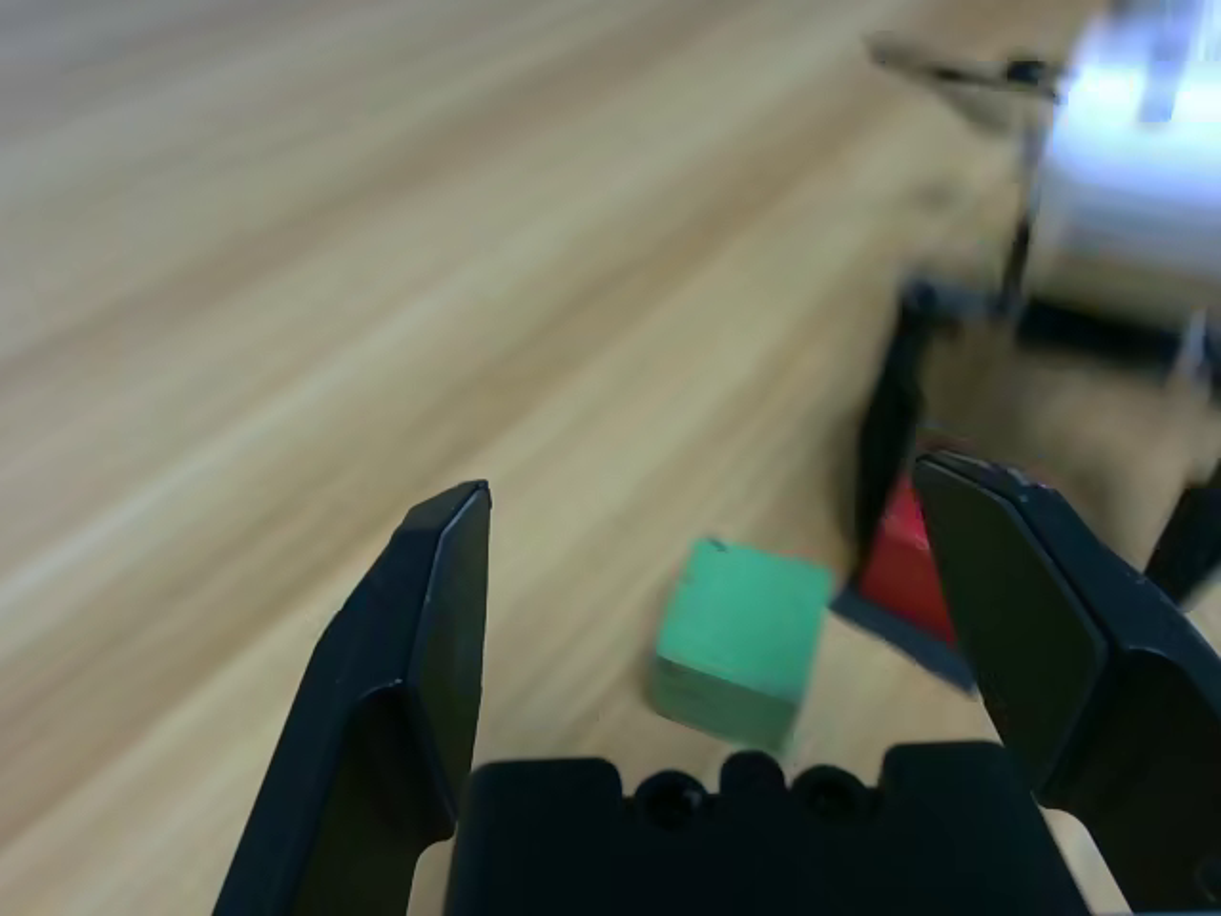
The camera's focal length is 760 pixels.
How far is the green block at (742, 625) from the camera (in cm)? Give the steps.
Actual size ≈ 5.4 cm
Endpoints: (713, 733), (762, 553)
Size in pixels = √((762 − 713)² + (733 − 553)²) = 187 px
Distance from the camera = focal length × actual size ÷ size in pixels = 760 × 5.4 ÷ 187 = 21.9 cm
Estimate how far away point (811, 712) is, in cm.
22.8
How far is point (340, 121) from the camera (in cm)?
45.8
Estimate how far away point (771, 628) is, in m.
0.204
